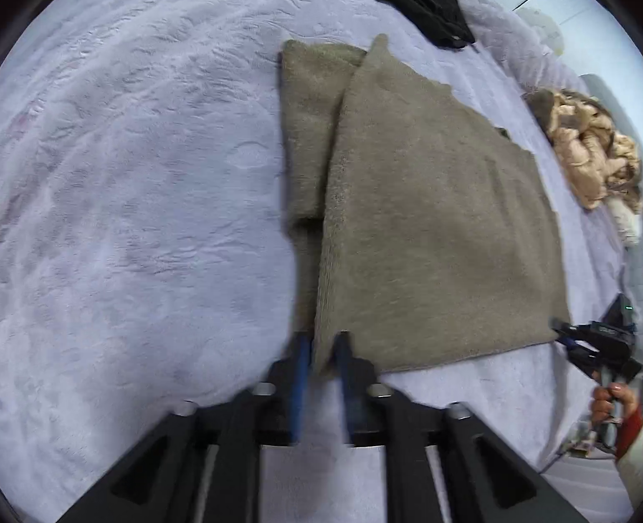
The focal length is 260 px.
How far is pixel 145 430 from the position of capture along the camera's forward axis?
0.280ft

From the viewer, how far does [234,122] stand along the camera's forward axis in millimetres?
138

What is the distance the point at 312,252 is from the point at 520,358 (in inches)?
10.62

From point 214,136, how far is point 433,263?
0.161m

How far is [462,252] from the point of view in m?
0.179

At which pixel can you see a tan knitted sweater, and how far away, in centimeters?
[425, 218], 16.6 centimeters

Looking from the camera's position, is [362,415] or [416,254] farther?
[416,254]

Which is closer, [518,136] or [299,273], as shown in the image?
[299,273]

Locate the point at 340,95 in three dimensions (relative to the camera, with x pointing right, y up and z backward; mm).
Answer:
(14, 122, -161)

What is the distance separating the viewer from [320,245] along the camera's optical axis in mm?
143

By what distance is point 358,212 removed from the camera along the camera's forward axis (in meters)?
0.146

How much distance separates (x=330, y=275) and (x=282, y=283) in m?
0.025

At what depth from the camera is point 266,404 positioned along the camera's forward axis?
0.231 feet

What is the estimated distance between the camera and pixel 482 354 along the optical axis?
0.578 ft

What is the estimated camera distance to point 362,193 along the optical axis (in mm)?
149

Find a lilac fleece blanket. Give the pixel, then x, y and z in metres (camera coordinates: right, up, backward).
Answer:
(132, 196), at (-0.102, 0.036, -0.109)

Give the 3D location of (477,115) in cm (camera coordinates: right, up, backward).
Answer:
(20.9, 19.9, -26.0)

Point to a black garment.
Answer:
(429,13)

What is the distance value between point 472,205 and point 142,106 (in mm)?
270
